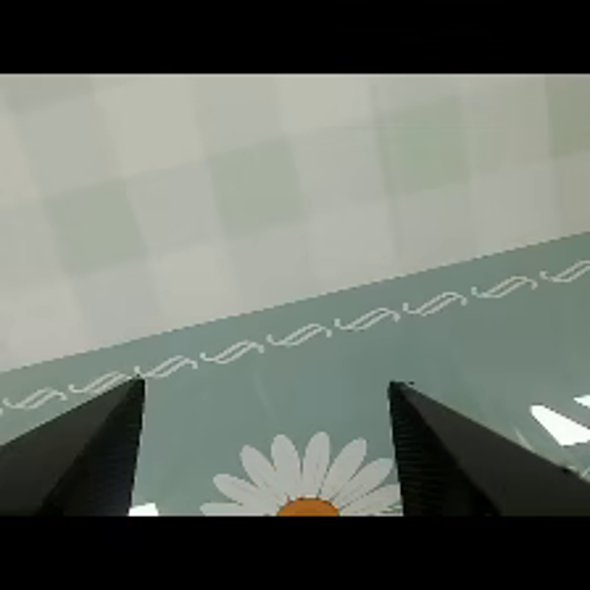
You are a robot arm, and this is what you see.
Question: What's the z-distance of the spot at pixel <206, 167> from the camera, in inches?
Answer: 11.4 in.

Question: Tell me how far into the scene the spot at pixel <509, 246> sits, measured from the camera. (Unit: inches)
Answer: 12.1 in.

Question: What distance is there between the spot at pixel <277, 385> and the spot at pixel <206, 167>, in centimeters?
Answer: 11.6 cm.

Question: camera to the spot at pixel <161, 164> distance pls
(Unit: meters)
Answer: 0.289 m.

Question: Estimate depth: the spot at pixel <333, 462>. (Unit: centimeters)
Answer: 34.3 cm.

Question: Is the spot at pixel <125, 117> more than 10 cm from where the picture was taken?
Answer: Yes.

